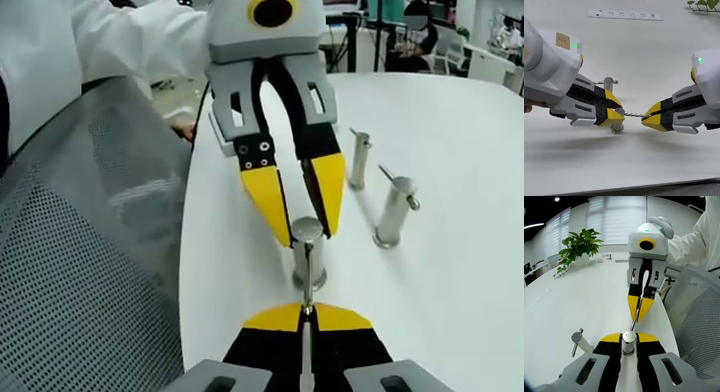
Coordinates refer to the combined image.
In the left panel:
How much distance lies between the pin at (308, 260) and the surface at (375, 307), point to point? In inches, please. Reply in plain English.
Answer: The straight-line distance between the pin at (308, 260) and the surface at (375, 307) is 2.9 inches.
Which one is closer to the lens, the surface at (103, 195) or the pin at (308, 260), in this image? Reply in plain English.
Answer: For the surface at (103, 195) versus the pin at (308, 260), closer to the camera is the pin at (308, 260).
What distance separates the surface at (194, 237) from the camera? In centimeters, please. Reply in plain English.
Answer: Along the camera's viewing axis, the surface at (194, 237) is 23.0 centimeters out.
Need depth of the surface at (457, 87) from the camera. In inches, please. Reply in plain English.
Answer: Along the camera's viewing axis, the surface at (457, 87) is 18.7 inches out.
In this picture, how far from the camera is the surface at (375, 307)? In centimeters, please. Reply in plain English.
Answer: The surface at (375, 307) has a depth from the camera of 14.9 centimeters.
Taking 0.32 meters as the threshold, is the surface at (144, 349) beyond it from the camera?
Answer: No.
